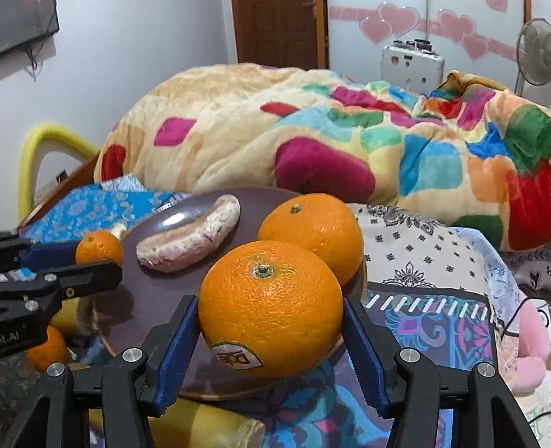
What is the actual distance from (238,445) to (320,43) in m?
2.002

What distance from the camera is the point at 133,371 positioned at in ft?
0.203

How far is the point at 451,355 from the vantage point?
0.433 feet

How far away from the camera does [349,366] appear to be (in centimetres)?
13.8

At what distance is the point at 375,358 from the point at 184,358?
0.208ft

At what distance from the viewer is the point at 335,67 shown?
5.479ft

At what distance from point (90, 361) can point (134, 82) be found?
5.603 feet

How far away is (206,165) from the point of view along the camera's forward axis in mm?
461

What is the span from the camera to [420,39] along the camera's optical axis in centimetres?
132.3

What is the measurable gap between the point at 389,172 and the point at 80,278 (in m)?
0.408

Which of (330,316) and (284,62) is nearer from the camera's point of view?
(330,316)

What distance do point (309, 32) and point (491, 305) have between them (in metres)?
2.519

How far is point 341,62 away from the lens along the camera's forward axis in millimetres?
1632

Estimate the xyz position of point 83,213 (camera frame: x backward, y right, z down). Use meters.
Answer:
(-0.283, -0.236, -0.015)

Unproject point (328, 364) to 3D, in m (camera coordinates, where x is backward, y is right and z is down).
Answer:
(-0.141, 0.030, 0.079)

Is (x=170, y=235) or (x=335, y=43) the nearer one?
(x=170, y=235)

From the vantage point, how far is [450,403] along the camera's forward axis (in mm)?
56

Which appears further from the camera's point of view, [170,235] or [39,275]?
[170,235]

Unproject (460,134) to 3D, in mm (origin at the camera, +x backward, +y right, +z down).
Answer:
(-561, 469, -230)

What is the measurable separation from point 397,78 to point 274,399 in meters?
1.623

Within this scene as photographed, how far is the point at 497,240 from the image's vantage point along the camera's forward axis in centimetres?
33.7

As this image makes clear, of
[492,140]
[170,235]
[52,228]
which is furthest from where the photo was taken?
[492,140]

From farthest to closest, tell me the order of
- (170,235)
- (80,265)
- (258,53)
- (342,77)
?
(258,53) → (342,77) → (170,235) → (80,265)
